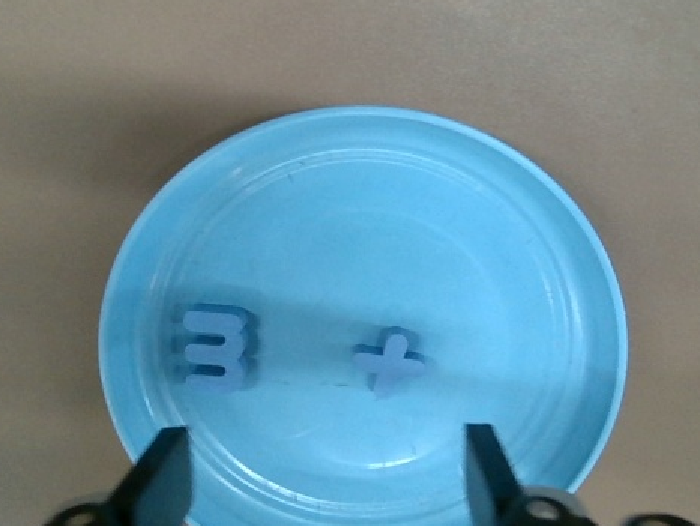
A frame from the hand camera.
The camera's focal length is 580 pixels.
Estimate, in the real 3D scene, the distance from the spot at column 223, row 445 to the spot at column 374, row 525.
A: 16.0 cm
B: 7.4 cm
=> B: 7.4 cm
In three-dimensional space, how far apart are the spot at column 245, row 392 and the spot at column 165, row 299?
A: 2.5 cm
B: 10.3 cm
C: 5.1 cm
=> C: 5.1 cm
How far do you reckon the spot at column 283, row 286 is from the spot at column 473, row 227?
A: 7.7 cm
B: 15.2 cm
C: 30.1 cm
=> A: 7.7 cm
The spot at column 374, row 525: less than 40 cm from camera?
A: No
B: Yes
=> B: Yes
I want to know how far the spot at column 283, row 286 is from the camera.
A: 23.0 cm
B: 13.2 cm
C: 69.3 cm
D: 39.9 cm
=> A: 23.0 cm
